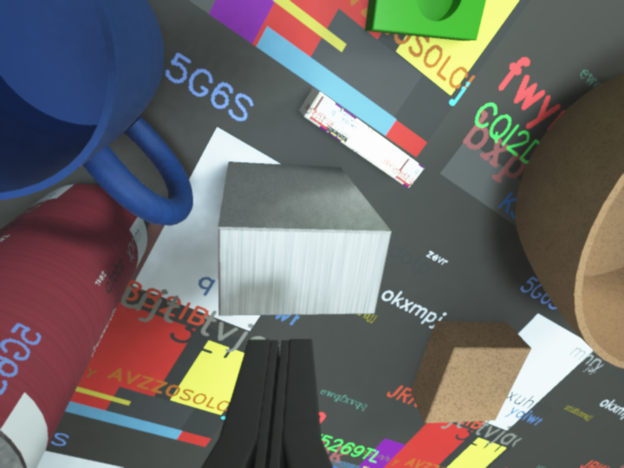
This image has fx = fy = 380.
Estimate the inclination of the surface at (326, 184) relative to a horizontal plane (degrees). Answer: 90
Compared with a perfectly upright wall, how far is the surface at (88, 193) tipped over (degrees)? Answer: 0
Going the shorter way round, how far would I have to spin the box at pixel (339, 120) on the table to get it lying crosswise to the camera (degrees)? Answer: 35
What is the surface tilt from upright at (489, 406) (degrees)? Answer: 90
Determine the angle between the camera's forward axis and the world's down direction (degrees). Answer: 27
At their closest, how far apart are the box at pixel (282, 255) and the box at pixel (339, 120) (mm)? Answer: 12
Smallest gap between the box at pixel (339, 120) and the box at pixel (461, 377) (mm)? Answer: 113
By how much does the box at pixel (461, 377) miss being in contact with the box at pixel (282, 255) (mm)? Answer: 107
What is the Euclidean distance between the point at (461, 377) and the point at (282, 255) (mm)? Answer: 187
